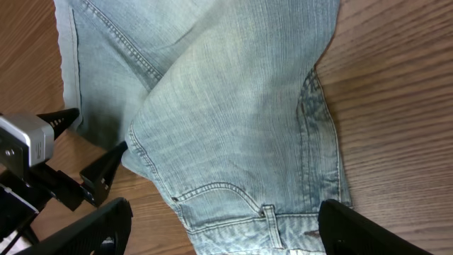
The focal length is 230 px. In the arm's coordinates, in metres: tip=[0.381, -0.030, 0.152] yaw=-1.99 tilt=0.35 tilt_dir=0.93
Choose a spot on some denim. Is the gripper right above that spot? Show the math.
Denim: pixel (191, 81)
Where the gripper would land: (277, 111)
Offset right in the picture ≈ -0.091 m
Offset up in the picture ≈ 0.025 m
Picture right, in the arm's axes = (cos(yaw), sin(yaw)) = (cos(-1.99), sin(-1.99)) = (-0.407, -0.913)
Picture up, in the arm's axes = (-sin(yaw), cos(yaw)) = (0.913, -0.407)
Move = offset right * picture right + offset up * picture up = -0.091 * (-0.407, -0.913) + 0.025 * (0.913, -0.407) = (0.060, 0.073) m
Target = tip + move = (0.381, -0.030) + (0.060, 0.073) = (0.441, 0.043) m
Distance to move = sqrt(0.060^2 + 0.073^2) = 0.094 m
Lined up (within 0.02 m)? 0.094 >= 0.02, so no
